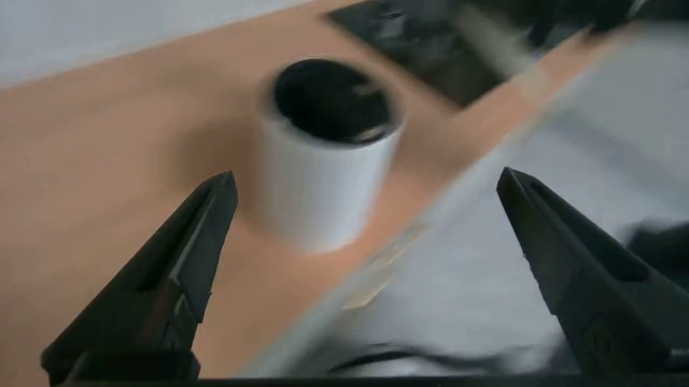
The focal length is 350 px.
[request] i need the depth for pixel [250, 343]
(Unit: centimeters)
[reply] I'd say 38.2 centimetres.
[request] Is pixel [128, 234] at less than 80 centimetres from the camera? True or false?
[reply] True.
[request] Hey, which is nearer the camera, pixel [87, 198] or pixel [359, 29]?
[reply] Going with pixel [87, 198].
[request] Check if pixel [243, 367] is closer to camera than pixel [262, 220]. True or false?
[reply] True.
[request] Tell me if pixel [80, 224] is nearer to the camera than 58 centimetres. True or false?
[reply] True.
